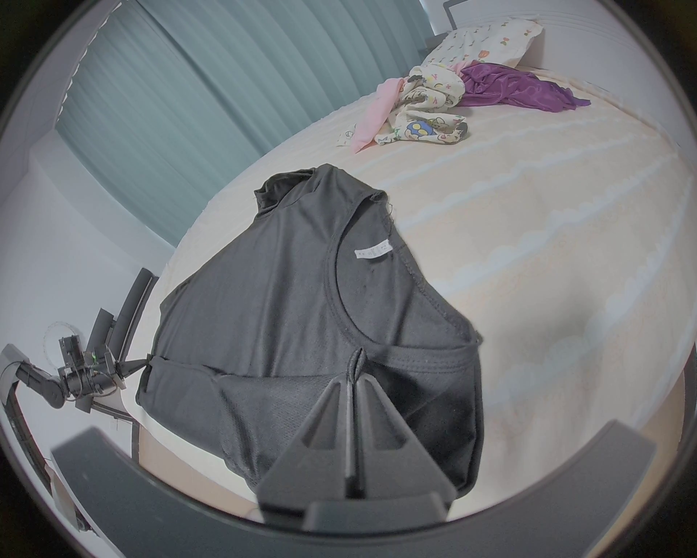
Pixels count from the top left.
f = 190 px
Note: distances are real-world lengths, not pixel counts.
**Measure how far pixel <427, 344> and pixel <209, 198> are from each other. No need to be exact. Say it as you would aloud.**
Two hundred seventeen centimetres

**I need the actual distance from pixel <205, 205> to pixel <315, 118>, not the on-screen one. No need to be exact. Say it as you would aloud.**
One hundred thirty-six centimetres

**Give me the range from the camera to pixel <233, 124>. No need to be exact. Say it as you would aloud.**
One hundred five centimetres

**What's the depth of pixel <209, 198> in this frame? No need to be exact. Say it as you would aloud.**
One hundred fifty-one centimetres

